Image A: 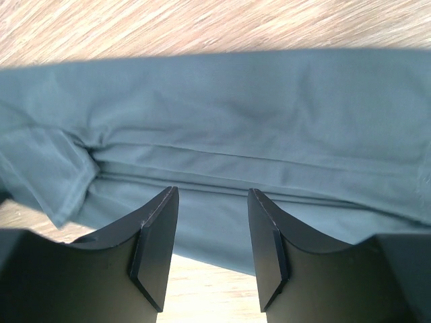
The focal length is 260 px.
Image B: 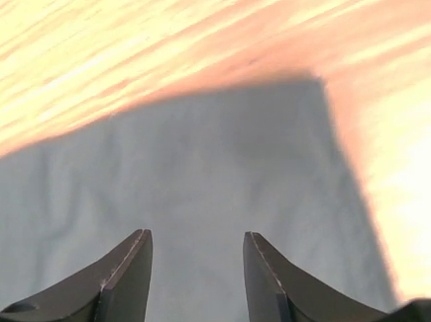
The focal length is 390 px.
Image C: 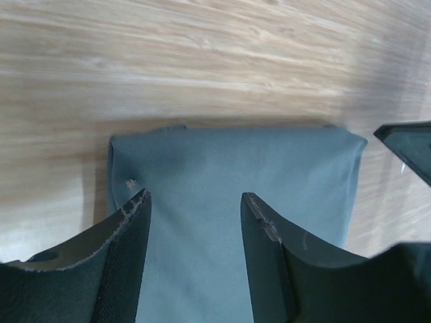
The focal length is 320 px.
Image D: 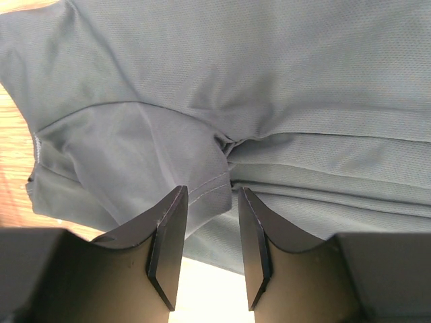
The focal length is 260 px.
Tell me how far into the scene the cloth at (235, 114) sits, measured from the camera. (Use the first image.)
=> Close to 260mm.
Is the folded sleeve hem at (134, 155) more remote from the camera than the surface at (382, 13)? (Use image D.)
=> Yes.
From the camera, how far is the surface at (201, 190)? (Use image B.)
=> It's 268mm away.
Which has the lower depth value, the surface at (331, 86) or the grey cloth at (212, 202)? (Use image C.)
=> That would be the grey cloth at (212, 202).
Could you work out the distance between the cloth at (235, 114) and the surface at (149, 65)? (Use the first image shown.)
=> About 110mm.
